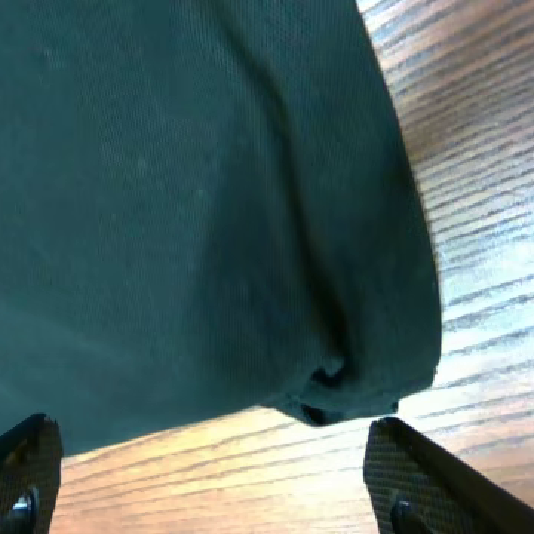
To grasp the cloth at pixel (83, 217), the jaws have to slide left.
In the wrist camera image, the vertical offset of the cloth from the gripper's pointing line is 19 mm up.
